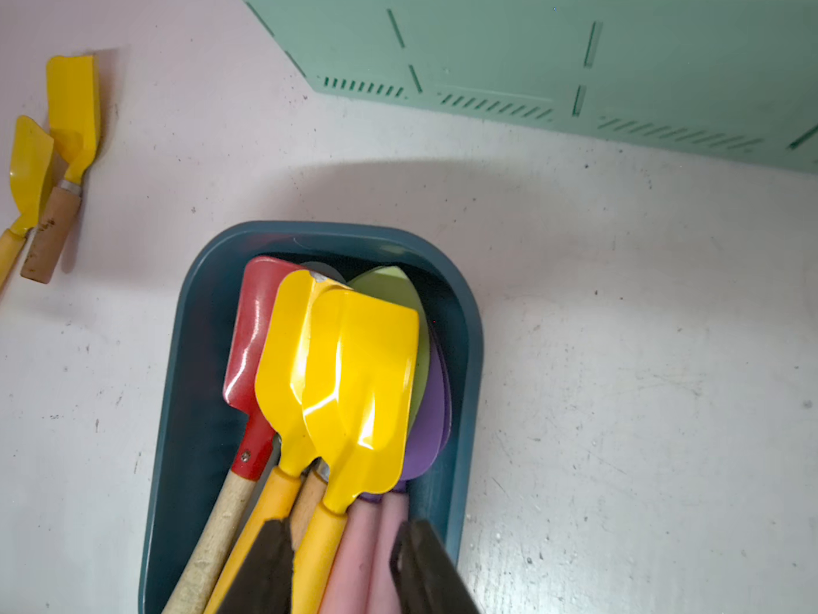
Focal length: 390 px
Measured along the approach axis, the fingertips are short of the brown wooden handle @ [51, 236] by 11 inches.
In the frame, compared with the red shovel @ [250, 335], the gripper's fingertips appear lower.
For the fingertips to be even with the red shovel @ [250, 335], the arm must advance 5 inches.
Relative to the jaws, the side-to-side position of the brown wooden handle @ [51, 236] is 11 inches left.
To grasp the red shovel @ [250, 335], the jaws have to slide left.
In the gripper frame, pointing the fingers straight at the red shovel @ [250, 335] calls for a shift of 2 inches left and 1 inch down.
